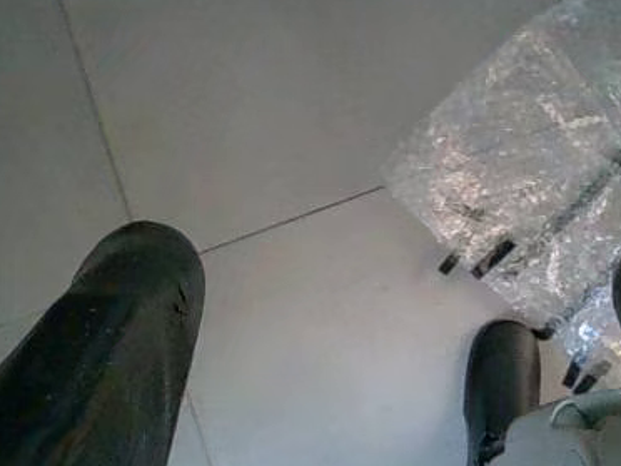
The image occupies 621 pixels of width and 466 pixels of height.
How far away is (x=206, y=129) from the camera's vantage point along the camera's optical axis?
0.728m

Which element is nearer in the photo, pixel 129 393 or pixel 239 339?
pixel 129 393

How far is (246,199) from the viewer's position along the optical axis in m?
0.715

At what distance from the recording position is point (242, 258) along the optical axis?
710 mm

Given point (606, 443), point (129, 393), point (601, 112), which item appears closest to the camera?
point (129, 393)

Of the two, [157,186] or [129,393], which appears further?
[157,186]

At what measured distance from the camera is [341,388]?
26.78 inches

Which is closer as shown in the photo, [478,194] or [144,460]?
[144,460]

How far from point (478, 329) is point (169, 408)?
1.950 feet

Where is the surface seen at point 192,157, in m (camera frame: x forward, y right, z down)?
(0.730, -0.123, -0.080)

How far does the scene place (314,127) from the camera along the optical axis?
2.307 ft

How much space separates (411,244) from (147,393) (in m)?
0.603

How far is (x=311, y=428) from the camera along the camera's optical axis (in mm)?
685

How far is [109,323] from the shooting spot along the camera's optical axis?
2.90 inches

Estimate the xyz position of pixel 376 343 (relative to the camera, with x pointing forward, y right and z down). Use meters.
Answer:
(0.675, 0.067, 0.110)

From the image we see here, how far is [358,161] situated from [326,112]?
0.061 meters

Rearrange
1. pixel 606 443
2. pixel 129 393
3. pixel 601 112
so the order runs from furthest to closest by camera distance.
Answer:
pixel 601 112, pixel 606 443, pixel 129 393

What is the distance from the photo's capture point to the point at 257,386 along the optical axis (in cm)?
69.9

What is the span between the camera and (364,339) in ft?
2.223

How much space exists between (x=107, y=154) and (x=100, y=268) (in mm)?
694

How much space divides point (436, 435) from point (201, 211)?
1.090ft

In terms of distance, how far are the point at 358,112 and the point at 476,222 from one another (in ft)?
0.545

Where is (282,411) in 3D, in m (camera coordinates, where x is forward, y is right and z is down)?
(0.692, -0.027, 0.181)
